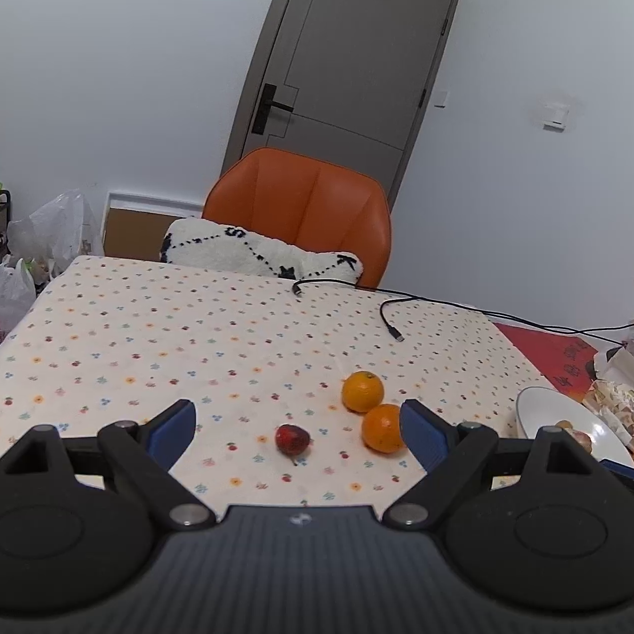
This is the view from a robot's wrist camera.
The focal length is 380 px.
(1) If a scanner read this picture from top to bottom, which of the orange padded chair near <303, 206> or the worktop near <162, 332> would get scanned first? Return JSON.
Solution: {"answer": "the orange padded chair"}
(2) If the robot clears objects from right to left in the image, which does it pick first, the orange padded chair near <303, 206> or the worktop near <162, 332>? Return JSON.
Solution: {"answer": "the orange padded chair"}
(3) Camera's view: is rightward or leftward the way to push the worktop near <162, 332> so it ends up touching the orange padded chair near <303, 206>? Return JSON.
Solution: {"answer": "rightward"}
(4) If the screen darkens row by row starting at the bottom, which of the worktop near <162, 332> or the orange padded chair near <303, 206> goes dark first? Return JSON.
Solution: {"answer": "the worktop"}
(5) If you stood behind the camera looking the way it points, which hand would be on the side of the round white ceramic plate near <548, 408>: left or right? Return JSON.
Solution: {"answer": "right"}
(6) Which of the small dark red strawberry near <292, 439> or the orange padded chair near <303, 206> would a ball rolled straight from the camera at constant speed take longer to hit, if aimed at each in turn? Return JSON.
Solution: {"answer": "the orange padded chair"}
